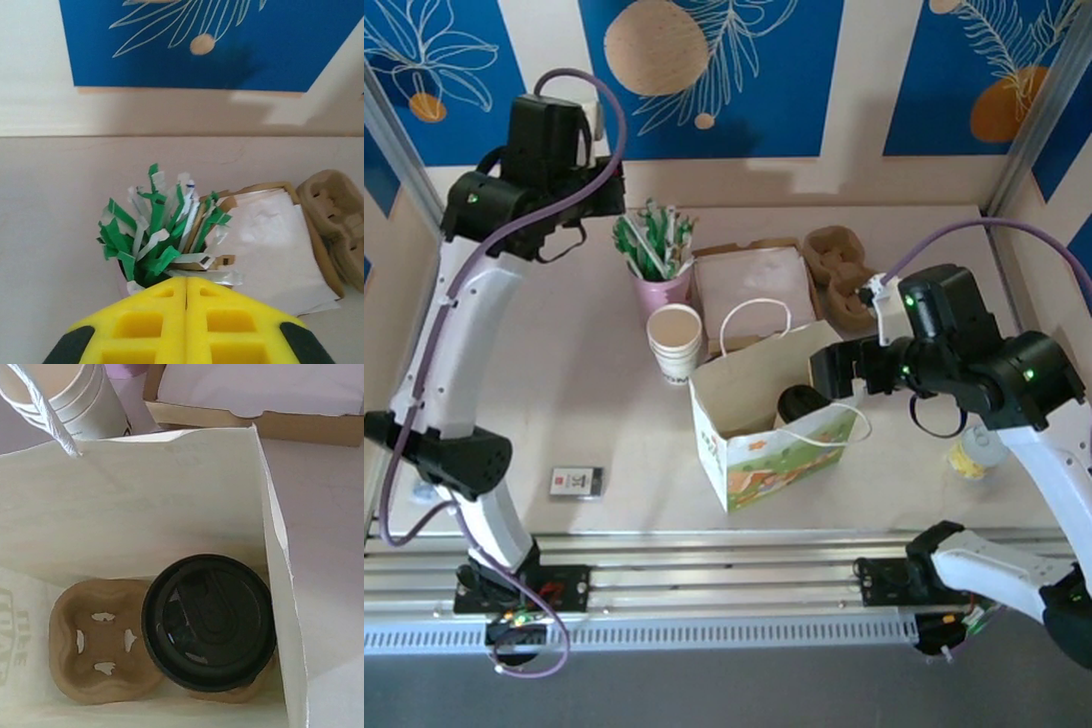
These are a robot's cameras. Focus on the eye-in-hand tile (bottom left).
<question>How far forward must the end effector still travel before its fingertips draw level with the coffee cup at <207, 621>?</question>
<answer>0.139m</answer>
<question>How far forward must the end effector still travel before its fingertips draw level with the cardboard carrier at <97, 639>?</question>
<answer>0.246m</answer>
